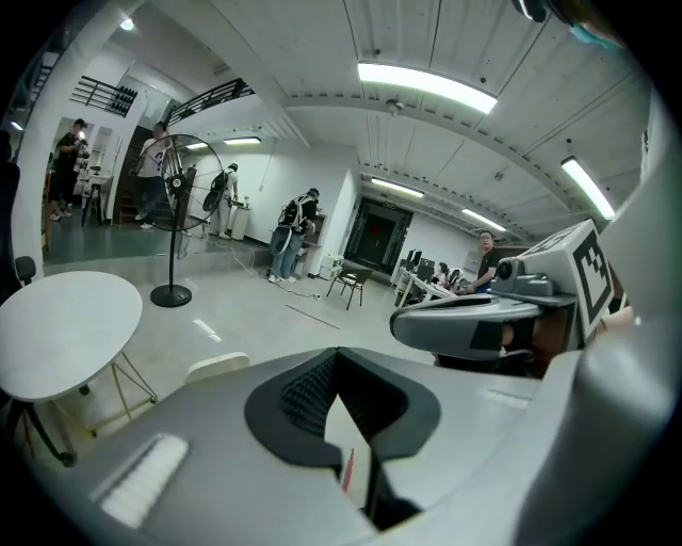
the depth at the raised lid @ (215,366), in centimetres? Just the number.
28
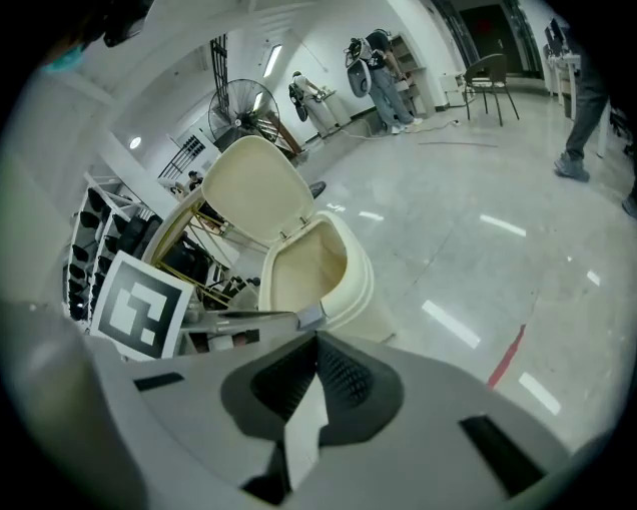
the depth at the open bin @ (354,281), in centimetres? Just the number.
19
